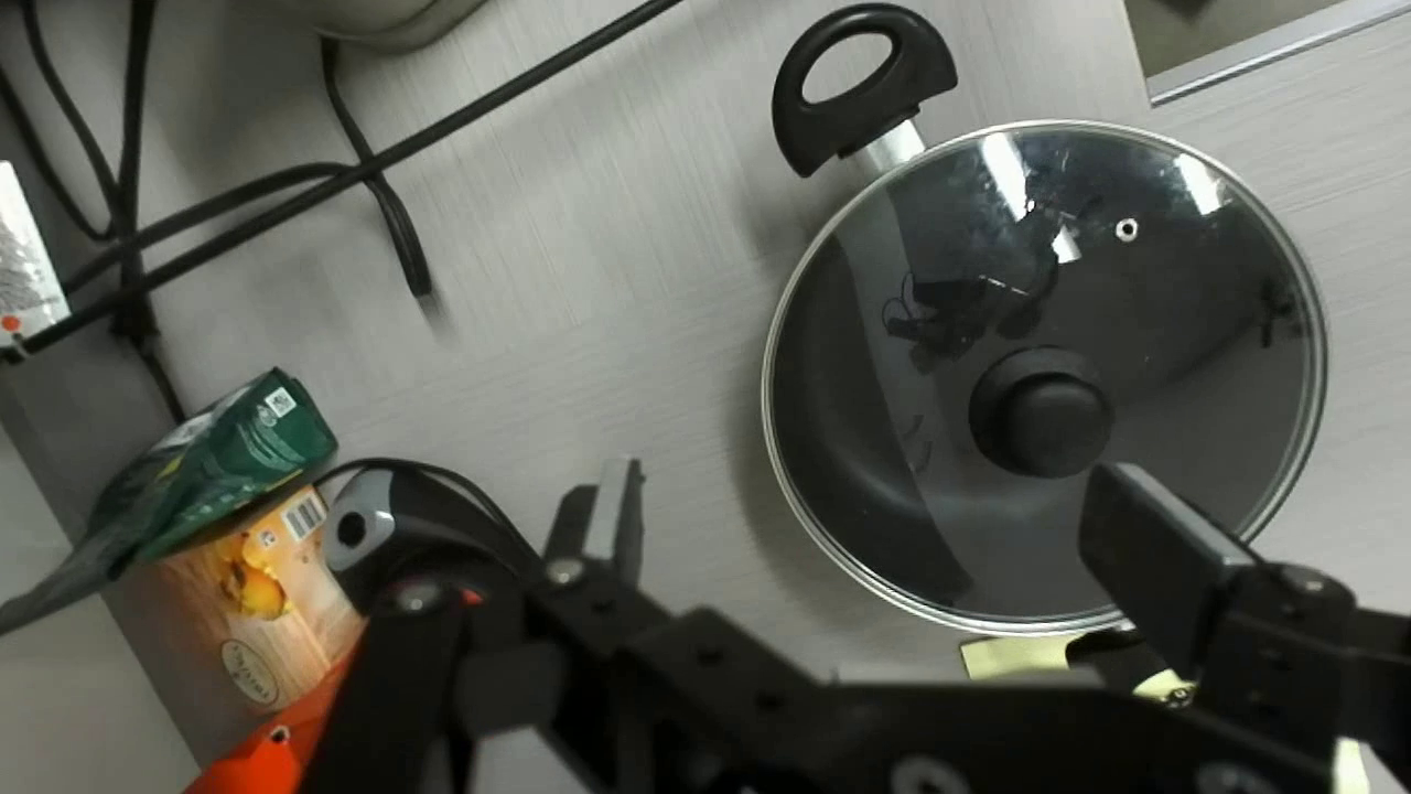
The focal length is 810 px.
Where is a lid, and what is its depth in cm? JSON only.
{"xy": [881, 441], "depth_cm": 42.4}
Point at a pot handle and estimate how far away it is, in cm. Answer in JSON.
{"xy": [926, 62], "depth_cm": 35.6}
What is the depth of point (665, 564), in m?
0.573
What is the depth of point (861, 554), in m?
0.441
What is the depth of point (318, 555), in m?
0.577
